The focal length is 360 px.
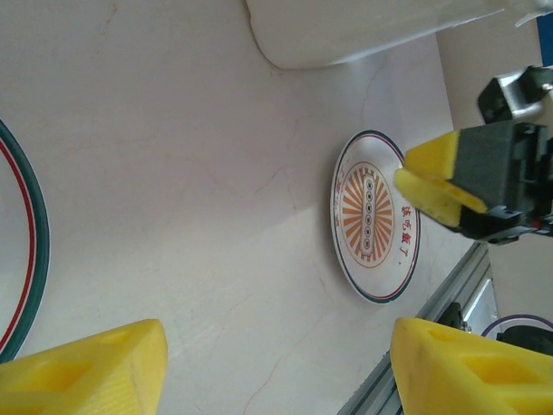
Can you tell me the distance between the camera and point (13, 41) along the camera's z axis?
0.555 ft

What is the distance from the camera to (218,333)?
0.239m

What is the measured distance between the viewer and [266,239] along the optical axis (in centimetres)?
27.8

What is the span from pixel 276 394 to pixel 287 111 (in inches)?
9.02

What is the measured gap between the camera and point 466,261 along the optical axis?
60.0cm

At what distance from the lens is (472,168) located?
22.8cm

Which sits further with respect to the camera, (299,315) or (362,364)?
(362,364)

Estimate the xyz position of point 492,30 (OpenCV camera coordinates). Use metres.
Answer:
(0.357, -0.293, 0.584)

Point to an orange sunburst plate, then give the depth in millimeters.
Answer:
[373,218], 393 millimeters

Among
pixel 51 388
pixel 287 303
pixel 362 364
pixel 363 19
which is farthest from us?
pixel 362 364

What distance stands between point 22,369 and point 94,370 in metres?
0.014

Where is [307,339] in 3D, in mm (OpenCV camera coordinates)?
(26, 111, 302)

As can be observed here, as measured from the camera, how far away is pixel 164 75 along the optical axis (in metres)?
0.226

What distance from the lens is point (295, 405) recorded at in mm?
285

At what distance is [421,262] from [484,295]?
28.0 centimetres

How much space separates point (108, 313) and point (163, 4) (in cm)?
19.5

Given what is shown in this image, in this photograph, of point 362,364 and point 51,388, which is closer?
point 51,388

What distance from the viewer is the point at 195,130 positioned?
240mm
